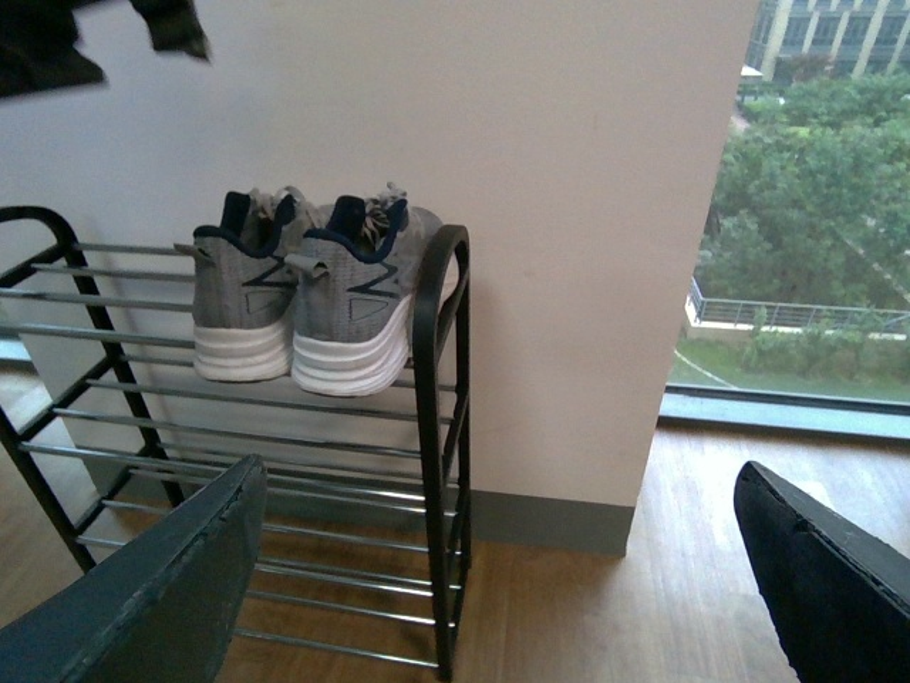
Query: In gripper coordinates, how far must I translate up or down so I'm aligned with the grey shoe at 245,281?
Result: 3.7 in down
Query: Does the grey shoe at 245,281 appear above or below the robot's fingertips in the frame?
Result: above
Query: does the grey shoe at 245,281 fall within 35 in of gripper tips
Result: yes
